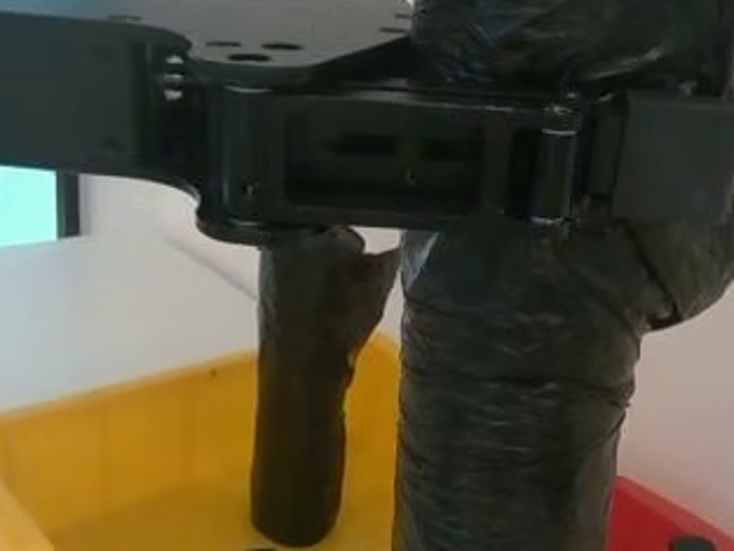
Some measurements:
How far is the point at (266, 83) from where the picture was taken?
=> 13.4 centimetres
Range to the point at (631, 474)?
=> 48.7 centimetres
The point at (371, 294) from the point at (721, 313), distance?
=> 17.4 centimetres
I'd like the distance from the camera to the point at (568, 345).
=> 16.3 centimetres
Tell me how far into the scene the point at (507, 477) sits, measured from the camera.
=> 17.5 centimetres
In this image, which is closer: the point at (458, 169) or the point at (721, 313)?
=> The point at (458, 169)
